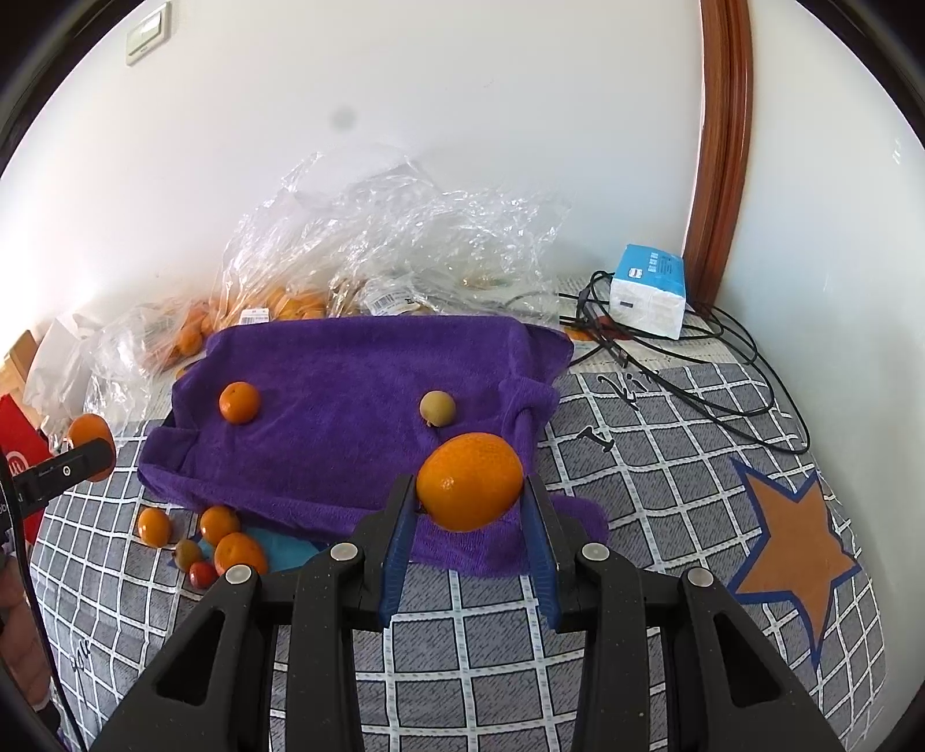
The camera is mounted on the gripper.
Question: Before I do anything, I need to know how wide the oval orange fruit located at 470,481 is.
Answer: about 3.4 cm

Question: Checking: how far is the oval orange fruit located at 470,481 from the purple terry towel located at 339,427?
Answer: about 20.5 cm

